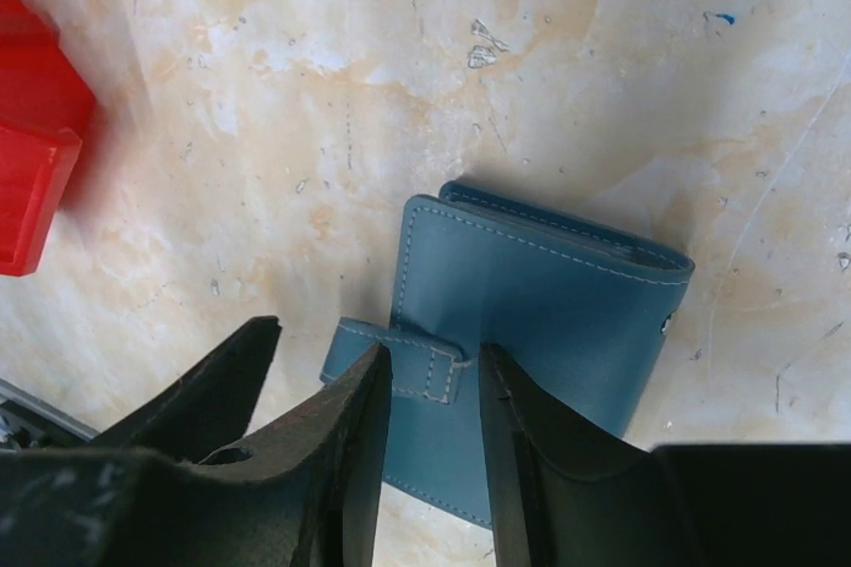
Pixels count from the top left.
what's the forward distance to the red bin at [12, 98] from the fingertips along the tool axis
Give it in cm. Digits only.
10.7
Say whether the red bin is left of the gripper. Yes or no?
Yes
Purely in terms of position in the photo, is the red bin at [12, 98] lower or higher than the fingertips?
Higher
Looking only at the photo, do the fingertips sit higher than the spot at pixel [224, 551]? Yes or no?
Yes
